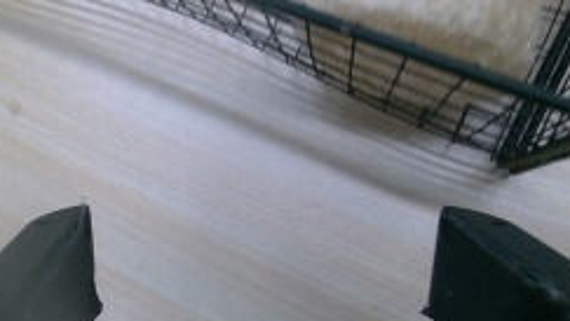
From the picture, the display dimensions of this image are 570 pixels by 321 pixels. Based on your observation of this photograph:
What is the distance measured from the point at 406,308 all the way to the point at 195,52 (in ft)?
0.412

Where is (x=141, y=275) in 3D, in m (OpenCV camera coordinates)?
(-0.057, 0.046, 0.195)

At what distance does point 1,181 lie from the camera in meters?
0.208

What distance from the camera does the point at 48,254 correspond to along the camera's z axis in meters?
0.076

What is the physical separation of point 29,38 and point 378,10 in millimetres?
161

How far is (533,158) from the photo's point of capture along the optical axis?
0.151m

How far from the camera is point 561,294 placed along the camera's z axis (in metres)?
0.071

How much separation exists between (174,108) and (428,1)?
10.9 centimetres

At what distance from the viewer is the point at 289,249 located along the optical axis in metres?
0.190

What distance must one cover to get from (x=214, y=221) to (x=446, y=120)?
0.091 metres

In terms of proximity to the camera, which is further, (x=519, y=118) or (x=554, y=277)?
(x=519, y=118)

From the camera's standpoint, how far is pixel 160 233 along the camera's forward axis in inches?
7.72

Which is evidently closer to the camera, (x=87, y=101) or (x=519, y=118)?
(x=519, y=118)

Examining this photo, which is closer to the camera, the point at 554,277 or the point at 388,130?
the point at 554,277

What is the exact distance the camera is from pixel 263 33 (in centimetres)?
20.3

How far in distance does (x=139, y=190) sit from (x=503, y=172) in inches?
5.25

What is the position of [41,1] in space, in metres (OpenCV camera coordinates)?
(-0.108, -0.071, 0.218)

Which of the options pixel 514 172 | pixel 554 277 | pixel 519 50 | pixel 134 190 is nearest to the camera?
pixel 554 277

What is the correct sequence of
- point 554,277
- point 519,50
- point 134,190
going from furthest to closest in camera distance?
point 134,190
point 519,50
point 554,277

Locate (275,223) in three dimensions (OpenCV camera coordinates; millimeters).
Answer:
(-4, 24, 192)

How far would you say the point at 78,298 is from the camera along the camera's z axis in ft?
0.282

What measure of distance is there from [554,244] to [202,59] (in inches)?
5.59

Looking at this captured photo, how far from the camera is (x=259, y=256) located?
190 millimetres
